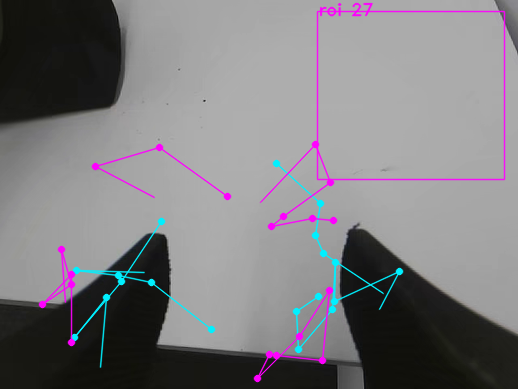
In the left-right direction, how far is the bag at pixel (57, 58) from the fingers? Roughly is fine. It's 20 centimeters to the left.
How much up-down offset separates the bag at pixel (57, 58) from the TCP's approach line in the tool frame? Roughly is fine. 2 centimeters up.
